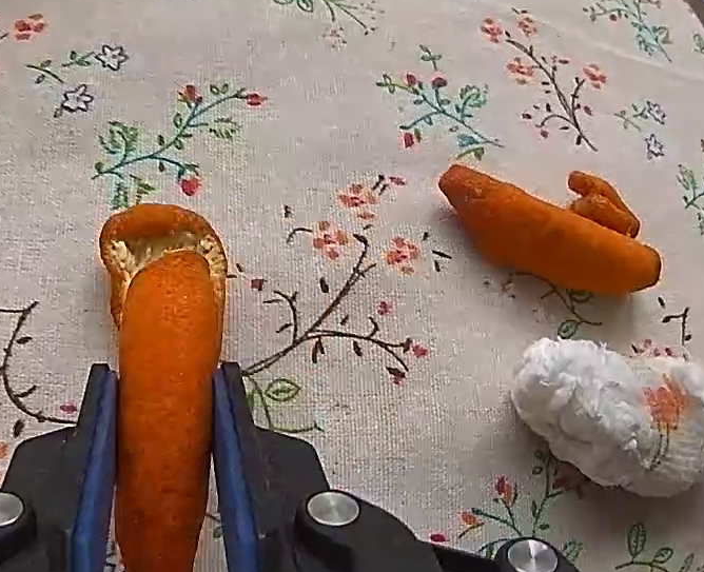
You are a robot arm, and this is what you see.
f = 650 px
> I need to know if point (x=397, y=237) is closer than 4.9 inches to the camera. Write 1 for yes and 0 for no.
0
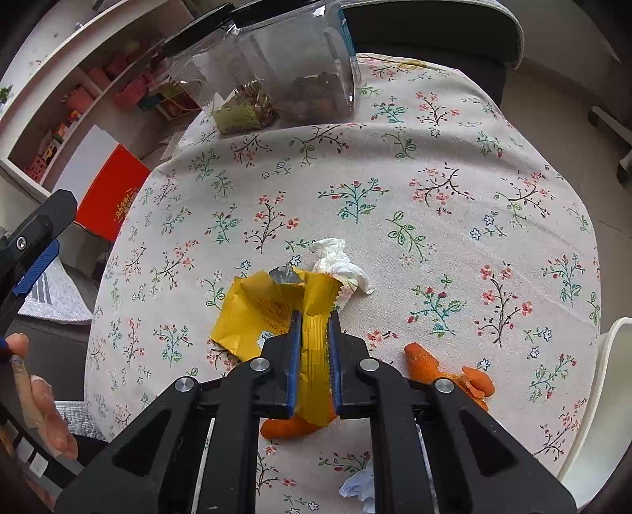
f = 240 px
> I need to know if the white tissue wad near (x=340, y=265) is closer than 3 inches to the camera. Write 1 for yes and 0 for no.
0
